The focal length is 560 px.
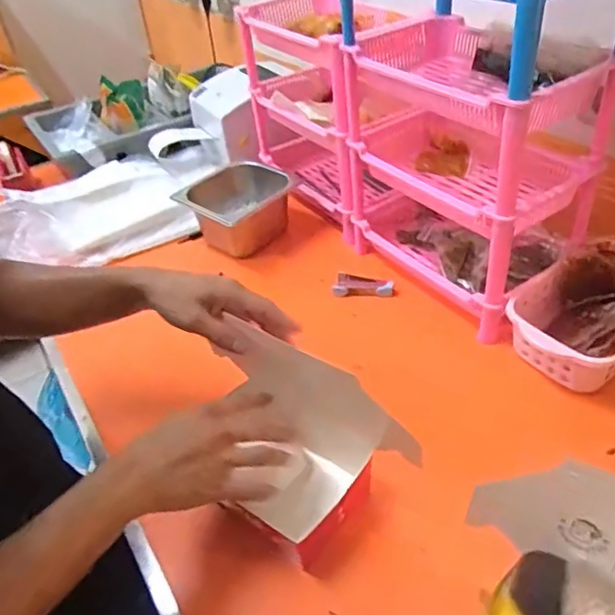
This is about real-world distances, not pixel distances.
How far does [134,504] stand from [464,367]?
0.446 meters

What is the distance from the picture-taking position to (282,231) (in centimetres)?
97.3

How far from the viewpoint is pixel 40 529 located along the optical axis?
43.5cm

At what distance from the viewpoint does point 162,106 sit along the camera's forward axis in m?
1.264

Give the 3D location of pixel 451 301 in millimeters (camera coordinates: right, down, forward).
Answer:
(215, -9, 823)

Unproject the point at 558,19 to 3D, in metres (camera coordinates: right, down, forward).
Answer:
(0.285, -0.326, 0.603)

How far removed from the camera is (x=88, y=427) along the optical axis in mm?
730

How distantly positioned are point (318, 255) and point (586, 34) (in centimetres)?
49.9

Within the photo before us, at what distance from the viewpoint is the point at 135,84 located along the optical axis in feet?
3.907

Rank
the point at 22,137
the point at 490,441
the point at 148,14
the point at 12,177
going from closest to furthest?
the point at 490,441 < the point at 12,177 < the point at 22,137 < the point at 148,14

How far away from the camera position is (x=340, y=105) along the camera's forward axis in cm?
76.3

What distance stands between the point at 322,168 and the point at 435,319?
0.466 metres

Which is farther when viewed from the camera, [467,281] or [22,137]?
[22,137]

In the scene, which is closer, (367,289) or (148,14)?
(367,289)

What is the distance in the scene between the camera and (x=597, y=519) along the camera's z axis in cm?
43.2

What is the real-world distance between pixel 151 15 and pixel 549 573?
230.2 cm

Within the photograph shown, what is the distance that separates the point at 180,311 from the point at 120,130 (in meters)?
0.752

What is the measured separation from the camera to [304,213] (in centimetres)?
101.0

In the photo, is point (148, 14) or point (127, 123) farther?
point (148, 14)

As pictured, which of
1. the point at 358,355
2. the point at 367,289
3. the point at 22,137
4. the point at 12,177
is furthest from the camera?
the point at 22,137

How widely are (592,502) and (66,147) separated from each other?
44.24 inches

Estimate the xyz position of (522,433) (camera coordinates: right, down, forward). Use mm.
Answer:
(265, 154, 685)

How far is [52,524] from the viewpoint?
1.444 feet
